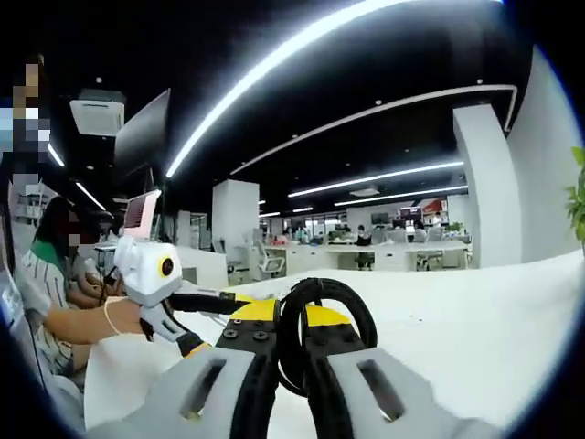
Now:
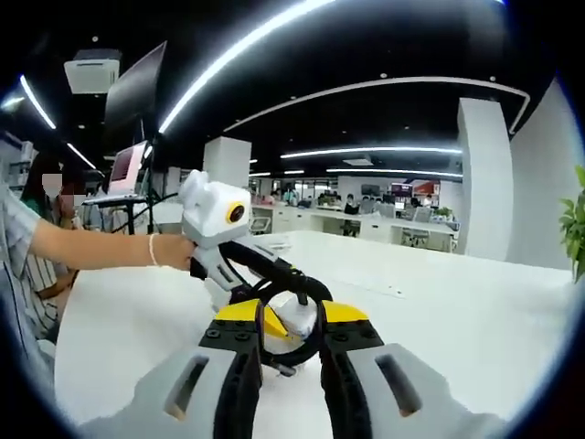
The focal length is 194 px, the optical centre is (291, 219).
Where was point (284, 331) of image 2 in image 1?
hidden
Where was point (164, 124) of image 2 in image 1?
[171, 169]
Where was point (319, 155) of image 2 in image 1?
[325, 191]
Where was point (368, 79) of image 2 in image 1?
[364, 108]
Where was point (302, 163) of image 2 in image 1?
[309, 200]
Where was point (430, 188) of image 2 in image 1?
[438, 206]
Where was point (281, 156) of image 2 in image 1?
[289, 195]
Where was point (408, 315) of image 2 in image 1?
[430, 340]
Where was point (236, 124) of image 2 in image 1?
[242, 167]
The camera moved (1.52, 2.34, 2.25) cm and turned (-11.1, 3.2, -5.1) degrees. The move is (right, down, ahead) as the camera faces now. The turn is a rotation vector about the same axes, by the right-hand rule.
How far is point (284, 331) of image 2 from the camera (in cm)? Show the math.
Match in image 1: hidden, so can't triangulate
Estimated depth ≈ 16.5 cm
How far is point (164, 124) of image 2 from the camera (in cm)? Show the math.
Match in image 1: (171, 169)
Lens distortion: too large to triangulate
Estimated depth ≈ 340.5 cm
